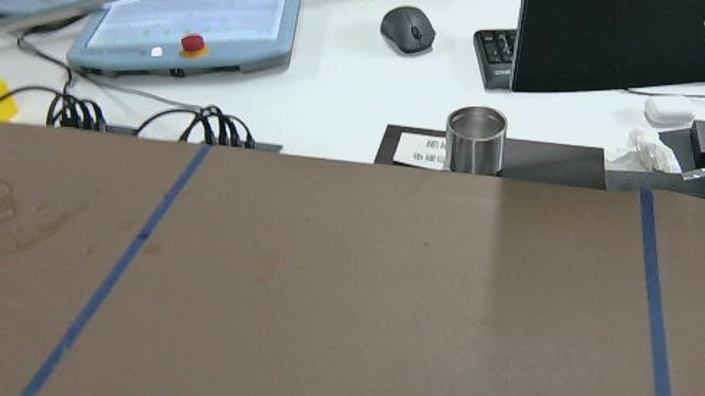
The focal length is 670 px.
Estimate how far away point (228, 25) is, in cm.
93.9
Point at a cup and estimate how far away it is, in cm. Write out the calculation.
Location: (478, 127)
Endpoints: (446, 139), (504, 141)
Span in pixels = √((504 - 446)² + (141 - 139)²) = 58 px
Actual span ≈ 5.4 cm
Distance from the camera = focal length × actual span / span in pixels = 670 × 5.4 / 58 = 62.4 cm
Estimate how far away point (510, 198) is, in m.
0.56
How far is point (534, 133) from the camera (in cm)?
80.7
